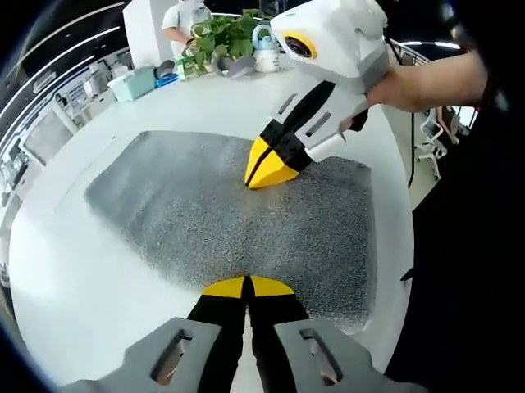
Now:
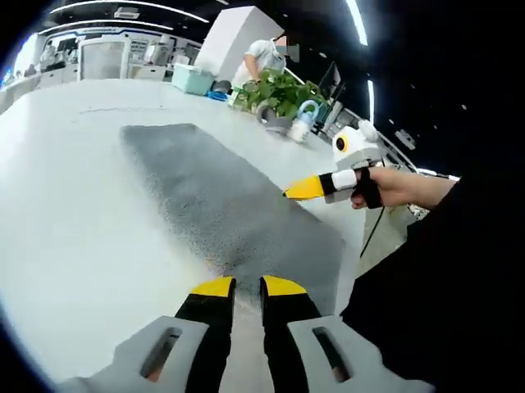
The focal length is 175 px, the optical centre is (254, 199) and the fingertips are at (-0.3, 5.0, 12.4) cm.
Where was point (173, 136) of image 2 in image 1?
[128, 162]
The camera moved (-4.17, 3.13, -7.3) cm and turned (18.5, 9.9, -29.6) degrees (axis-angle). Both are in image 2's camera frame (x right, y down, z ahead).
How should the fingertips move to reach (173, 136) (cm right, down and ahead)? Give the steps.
Match in image 1: (128, 162)
Lens distortion: too large to triangulate
Depth ≈ 26.6 cm
Right of the camera ≈ -14.1 cm
Down from the camera ≈ -11.0 cm
From the fingertips = (right, down, depth) - fingertips = (-14.1, -11.0, 26.6) - (-0.3, 5.0, 12.4) = (-13.8, -16.0, 14.2) cm
Would the fingertips close on that exact spot? no
